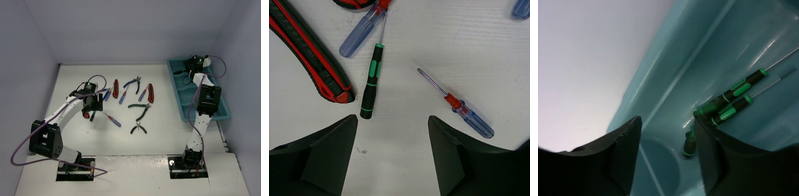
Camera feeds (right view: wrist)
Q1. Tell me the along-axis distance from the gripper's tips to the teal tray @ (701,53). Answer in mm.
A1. 74 millimetres

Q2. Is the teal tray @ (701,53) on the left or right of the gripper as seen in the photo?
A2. right

